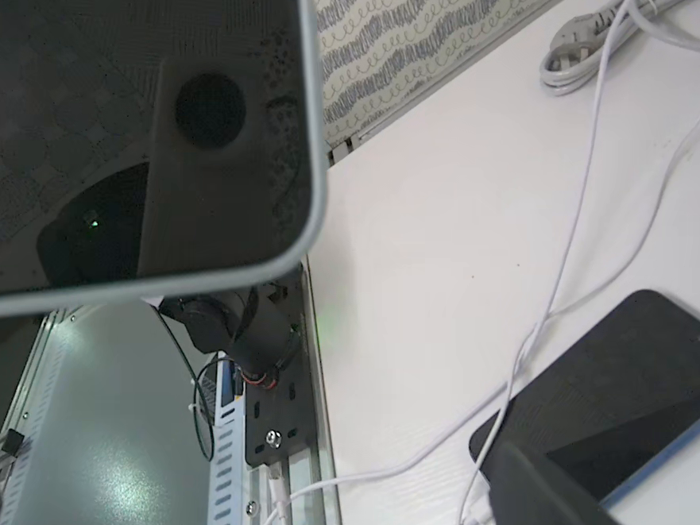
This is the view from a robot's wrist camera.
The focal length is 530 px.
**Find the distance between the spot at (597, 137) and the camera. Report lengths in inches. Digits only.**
18.4

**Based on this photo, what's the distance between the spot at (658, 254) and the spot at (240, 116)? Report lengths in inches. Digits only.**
14.9

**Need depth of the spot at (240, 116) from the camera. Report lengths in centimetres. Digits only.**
7.8

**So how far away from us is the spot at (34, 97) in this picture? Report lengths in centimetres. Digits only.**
7.0

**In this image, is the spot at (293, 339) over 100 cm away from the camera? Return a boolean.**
false

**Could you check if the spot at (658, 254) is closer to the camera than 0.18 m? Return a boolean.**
false

